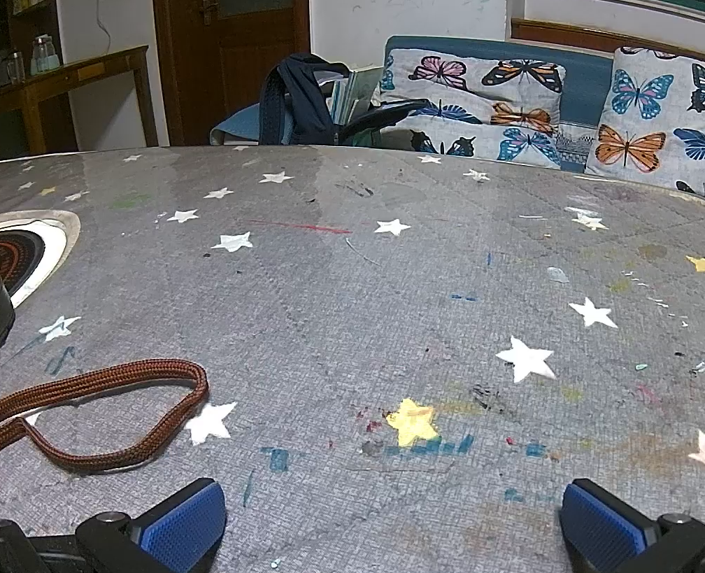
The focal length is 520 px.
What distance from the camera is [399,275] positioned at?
0.280m

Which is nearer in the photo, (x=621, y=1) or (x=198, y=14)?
(x=621, y=1)

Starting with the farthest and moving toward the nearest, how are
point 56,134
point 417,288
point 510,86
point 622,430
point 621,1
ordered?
point 56,134 → point 621,1 → point 510,86 → point 417,288 → point 622,430

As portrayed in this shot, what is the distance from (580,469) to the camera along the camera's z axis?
0.158 metres

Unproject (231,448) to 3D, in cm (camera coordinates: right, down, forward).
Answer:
(-4.4, 5.7, 17.8)

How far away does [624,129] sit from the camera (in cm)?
141.0

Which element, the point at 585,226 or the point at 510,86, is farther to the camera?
the point at 510,86

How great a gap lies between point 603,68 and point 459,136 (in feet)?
1.858

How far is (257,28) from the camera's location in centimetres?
232.7

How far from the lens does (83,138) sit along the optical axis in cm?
277.2

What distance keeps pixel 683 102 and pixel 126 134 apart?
2638mm

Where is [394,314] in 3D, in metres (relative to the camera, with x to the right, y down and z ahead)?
(0.020, 0.013, 0.247)

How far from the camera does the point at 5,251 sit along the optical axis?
15.13 inches

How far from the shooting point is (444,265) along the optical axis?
0.947ft

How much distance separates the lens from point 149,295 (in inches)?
11.03

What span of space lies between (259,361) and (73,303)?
0.141 m

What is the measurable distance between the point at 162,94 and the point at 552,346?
105.18 inches

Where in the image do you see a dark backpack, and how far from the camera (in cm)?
[303,101], 123.0 cm

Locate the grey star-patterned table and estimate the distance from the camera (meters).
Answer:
[461, 296], 0.260 meters
